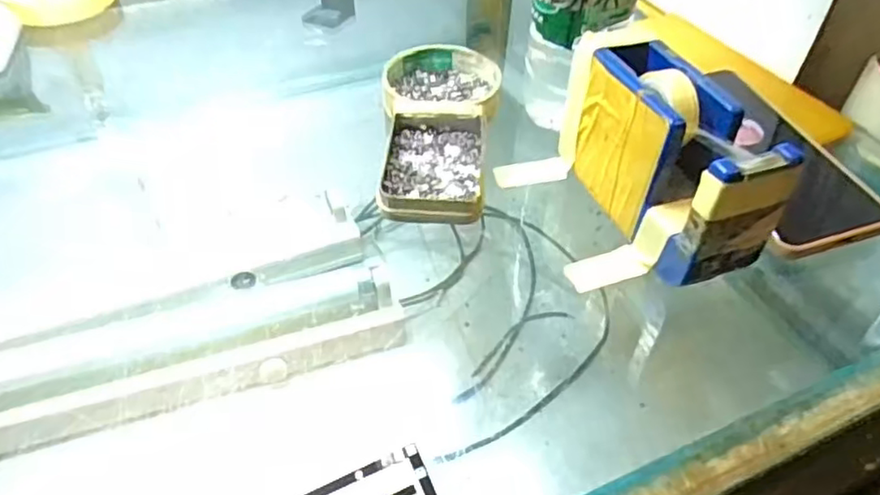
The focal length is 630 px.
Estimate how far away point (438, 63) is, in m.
0.438
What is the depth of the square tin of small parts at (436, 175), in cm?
38.6
